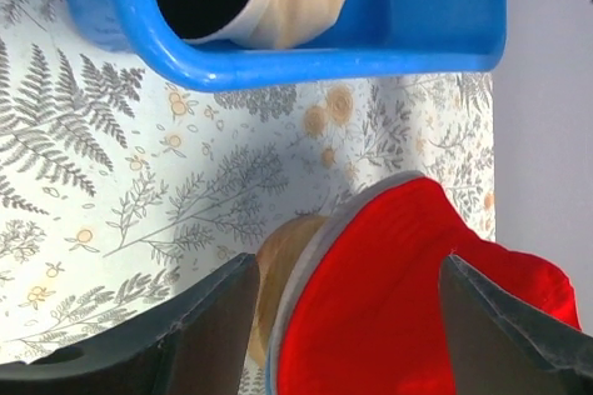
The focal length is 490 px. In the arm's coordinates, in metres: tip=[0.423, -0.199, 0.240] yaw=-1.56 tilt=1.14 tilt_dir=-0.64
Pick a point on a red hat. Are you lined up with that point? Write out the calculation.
Red hat: pixel (364, 388)
Spot straight below the gripper: (45, 214)
Gap right in the image ≈ 0.119 m
Gap up in the image ≈ -0.107 m
Image right, in the arm's axes = (cos(yaw), sin(yaw)) = (cos(-1.56), sin(-1.56)) = (0.011, -1.000)
Image up, in the arm's axes = (-sin(yaw), cos(yaw)) = (1.000, 0.011)
Move = gap right · image right + gap up · image up = 0.119 · (0.011, -1.000) + (-0.107) · (1.000, 0.011) = (-0.106, -0.120) m
Target = tip + move = (0.423, -0.199) + (-0.106, -0.120) = (0.317, -0.319) m
Length of the move = √((-0.106)² + (-0.120)²) = 0.160 m
Lined up (within 0.02 m)? 0.160 ≥ 0.02, so no
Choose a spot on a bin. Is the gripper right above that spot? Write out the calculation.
Bin: pixel (418, 13)
Spot straight below the gripper: (45, 214)
Gap right in the image ≈ 0.336 m
Gap up in the image ≈ 0.189 m
Image right, in the arm's axes = (cos(yaw), sin(yaw)) = (cos(-1.56), sin(-1.56)) = (0.011, -1.000)
Image up, in the arm's axes = (-sin(yaw), cos(yaw)) = (1.000, 0.011)
Move = gap right · image right + gap up · image up = 0.336 · (0.011, -1.000) + 0.189 · (1.000, 0.011) = (0.193, -0.334) m
Target = tip + move = (0.423, -0.199) + (0.193, -0.334) = (0.616, -0.533) m
Length of the move = √(0.193² + (-0.334)²) = 0.386 m
Lined up (within 0.02 m)? 0.386 ≥ 0.02, so no
